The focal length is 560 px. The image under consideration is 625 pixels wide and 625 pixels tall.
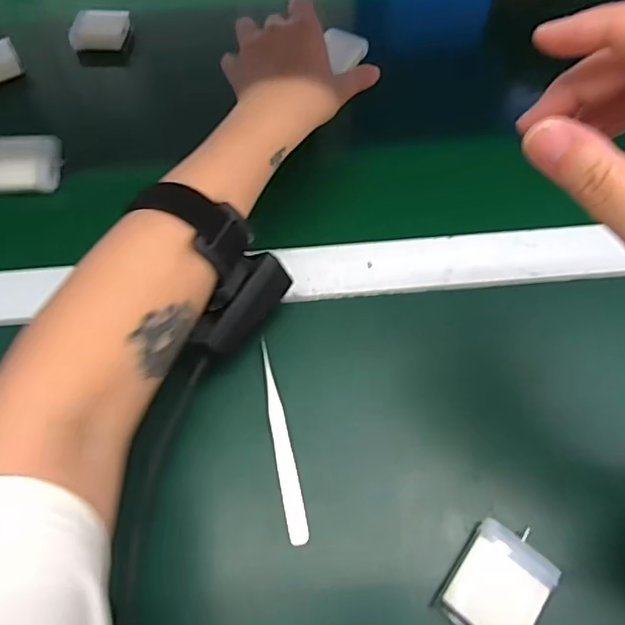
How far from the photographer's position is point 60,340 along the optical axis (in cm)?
24.4

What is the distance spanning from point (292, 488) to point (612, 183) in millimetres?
236

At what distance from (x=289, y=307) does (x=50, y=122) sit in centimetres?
168.0

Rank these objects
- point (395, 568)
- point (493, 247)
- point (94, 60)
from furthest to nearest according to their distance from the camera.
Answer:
point (94, 60) → point (493, 247) → point (395, 568)

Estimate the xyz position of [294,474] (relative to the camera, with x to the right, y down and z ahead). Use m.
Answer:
(-0.011, 0.092, 0.334)

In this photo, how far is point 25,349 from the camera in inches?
9.52

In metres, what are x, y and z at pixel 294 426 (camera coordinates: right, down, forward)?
(-0.011, 0.067, 0.344)

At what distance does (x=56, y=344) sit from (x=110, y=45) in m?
0.386

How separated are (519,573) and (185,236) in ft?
0.773

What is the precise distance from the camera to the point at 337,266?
39.6cm

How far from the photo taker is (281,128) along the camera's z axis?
1.086 ft

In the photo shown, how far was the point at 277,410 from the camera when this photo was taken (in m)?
0.348

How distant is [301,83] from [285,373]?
187 millimetres

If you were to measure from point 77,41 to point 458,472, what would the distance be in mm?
491

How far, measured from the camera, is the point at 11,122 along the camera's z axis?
1634 millimetres

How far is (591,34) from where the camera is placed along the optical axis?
16.7 centimetres

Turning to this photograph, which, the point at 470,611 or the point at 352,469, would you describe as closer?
the point at 470,611

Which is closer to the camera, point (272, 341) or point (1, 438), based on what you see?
point (1, 438)

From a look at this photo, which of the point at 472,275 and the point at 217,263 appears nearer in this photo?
the point at 217,263

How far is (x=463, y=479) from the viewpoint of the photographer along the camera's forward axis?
13.09 inches

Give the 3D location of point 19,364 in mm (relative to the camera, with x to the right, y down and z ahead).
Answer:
(-123, 21, 236)

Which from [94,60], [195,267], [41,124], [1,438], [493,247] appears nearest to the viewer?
[1,438]

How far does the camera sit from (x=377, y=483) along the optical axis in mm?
333
